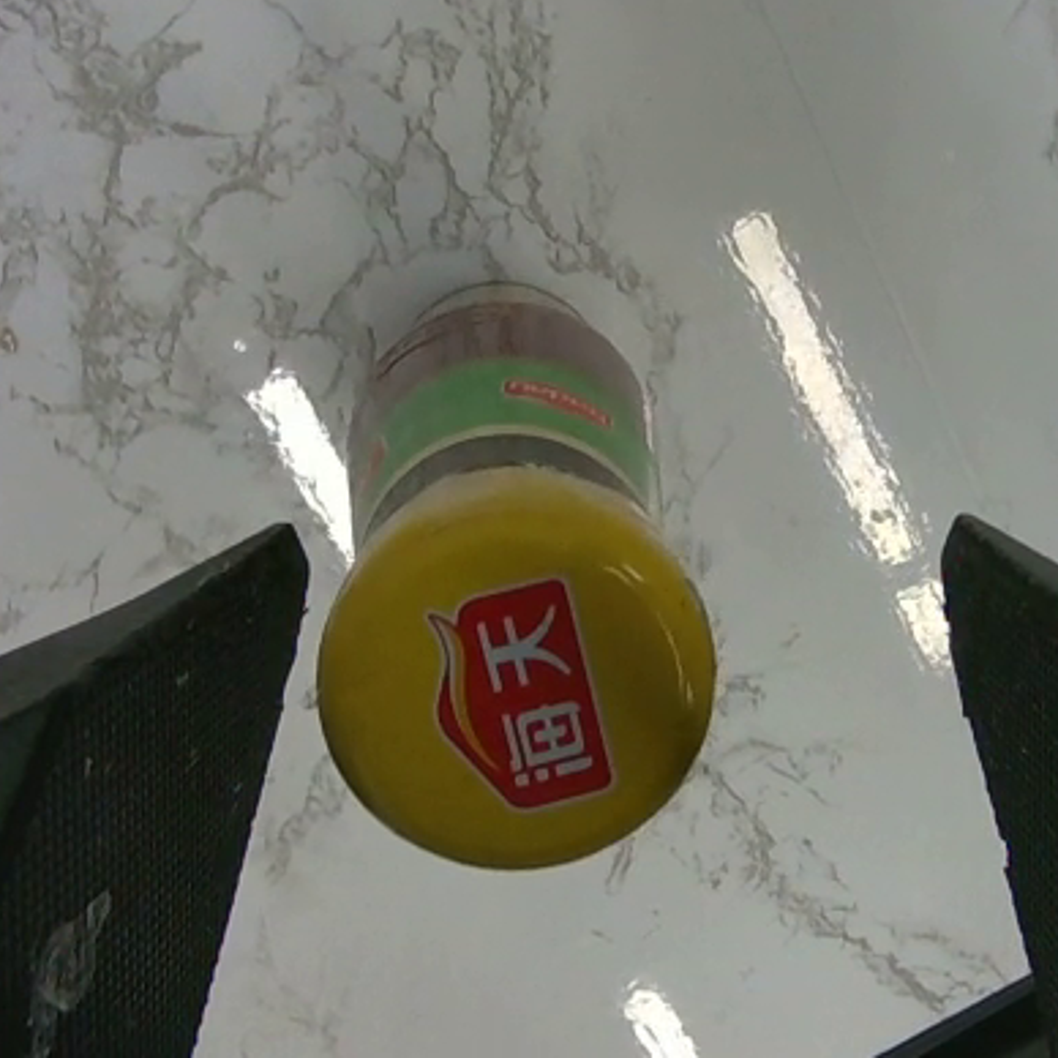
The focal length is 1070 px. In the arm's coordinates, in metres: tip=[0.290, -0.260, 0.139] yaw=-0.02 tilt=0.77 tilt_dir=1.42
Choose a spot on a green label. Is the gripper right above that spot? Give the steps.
Green label: at (494, 396)
Where the gripper would land: (616, 541)
Offset right in the picture ≈ -0.016 m
Offset up in the picture ≈ 0.023 m
Picture right, in the arm's axes = (cos(yaw), sin(yaw)) = (cos(-0.02), sin(-0.02)) = (1.000, -0.020)
Picture up, in the arm's axes = (-sin(yaw), cos(yaw)) = (0.020, 1.000)
Move = offset right * picture right + offset up * picture up = -0.016 * (1.000, -0.020) + 0.023 * (0.020, 1.000) = (-0.016, 0.023) m
Goal = tip + move = (0.290, -0.260) + (-0.016, 0.023) = (0.274, -0.237) m
Length of the move = sqrt((-0.016)^2 + 0.023^2) = 0.028 m
Lined up (within 0.02 m)? 0.028 >= 0.02, so no
